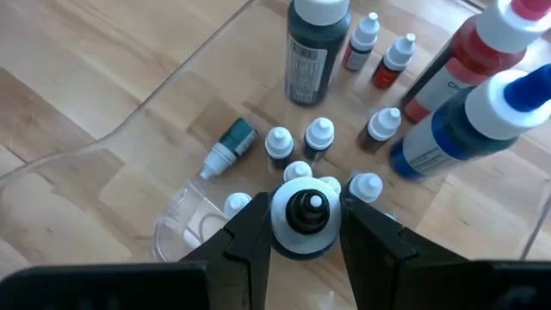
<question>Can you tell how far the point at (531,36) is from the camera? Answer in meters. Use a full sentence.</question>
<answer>Looking through the camera, the point at (531,36) is about 0.128 meters away.</answer>
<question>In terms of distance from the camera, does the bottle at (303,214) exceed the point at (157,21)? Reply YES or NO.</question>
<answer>NO</answer>
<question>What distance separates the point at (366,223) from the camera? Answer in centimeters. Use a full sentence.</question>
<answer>The point at (366,223) is at a depth of 7.7 centimeters.</answer>
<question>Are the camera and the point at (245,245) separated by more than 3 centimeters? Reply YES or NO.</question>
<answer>YES</answer>
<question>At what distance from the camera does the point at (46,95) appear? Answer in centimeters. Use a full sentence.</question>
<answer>The point at (46,95) lies at roughly 22.1 centimeters from the camera.</answer>
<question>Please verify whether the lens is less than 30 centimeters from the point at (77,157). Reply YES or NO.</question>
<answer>YES</answer>
